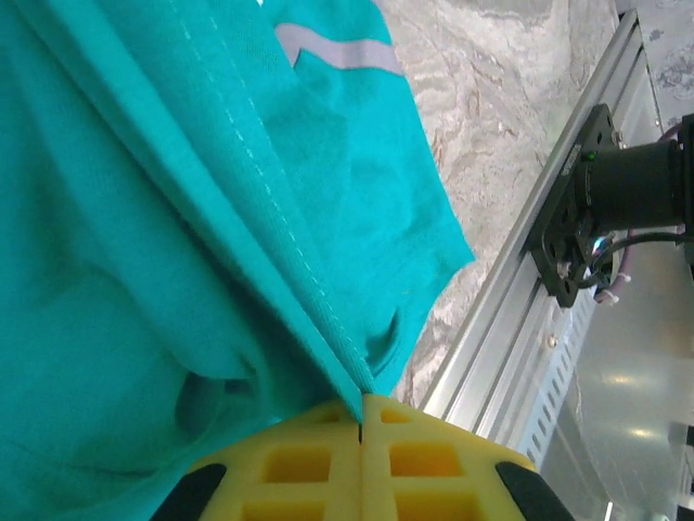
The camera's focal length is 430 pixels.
Report the depth value at the spot at x=192, y=452.
(A) 2.4 cm (B) 11.4 cm (C) 5.3 cm
=> (B)
Report the depth value at the metal rail seen at x=510, y=305.
(A) 57.6 cm (B) 17.9 cm (C) 26.4 cm (D) 39.0 cm
=> (C)
Report the depth value at the spot at x=197, y=323.
(A) 9.6 cm (B) 20.4 cm (C) 14.0 cm (D) 6.6 cm
=> (A)
Report the depth value at the spot at x=325, y=147.
(A) 14.5 cm (B) 7.5 cm (C) 28.0 cm
=> (A)
Report the depth value at the spot at x=514, y=150.
(A) 58.2 cm (B) 27.5 cm
=> (B)
Report the depth value at the spot at x=499, y=134.
(A) 68.5 cm (B) 26.2 cm (C) 42.4 cm
=> (B)
The spot at x=283, y=70 and the spot at x=373, y=303: which one is nearer to the camera?
(A) the spot at x=283, y=70 (B) the spot at x=373, y=303
=> (A)
